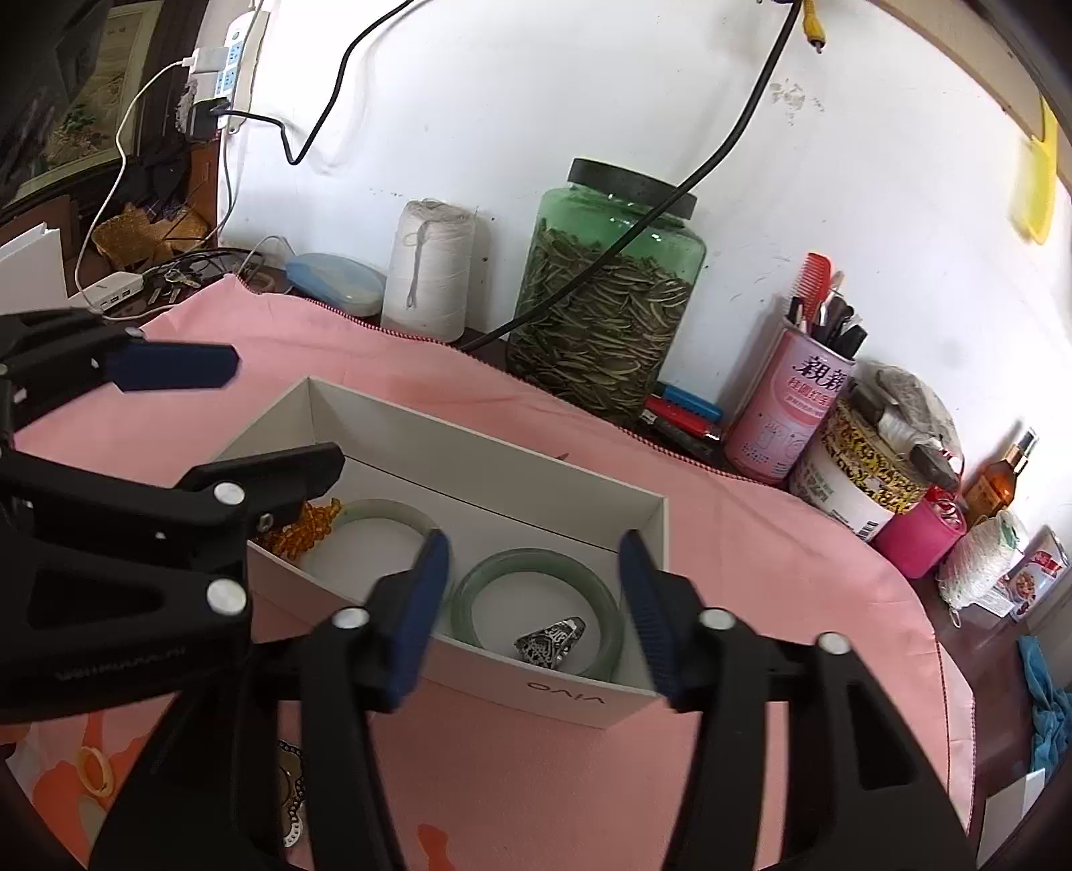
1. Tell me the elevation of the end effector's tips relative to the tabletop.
52 millimetres
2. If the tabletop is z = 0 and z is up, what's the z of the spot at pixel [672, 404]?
0 millimetres
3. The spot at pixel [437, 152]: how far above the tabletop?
149 millimetres
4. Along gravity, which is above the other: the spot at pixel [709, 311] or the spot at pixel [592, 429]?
The spot at pixel [709, 311]
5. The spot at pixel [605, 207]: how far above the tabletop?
139 millimetres
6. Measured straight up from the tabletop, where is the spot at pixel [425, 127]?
173 millimetres
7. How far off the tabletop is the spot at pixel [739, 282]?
115 millimetres
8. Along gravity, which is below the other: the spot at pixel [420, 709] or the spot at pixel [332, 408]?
The spot at pixel [420, 709]
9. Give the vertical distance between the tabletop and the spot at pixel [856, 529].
17 millimetres
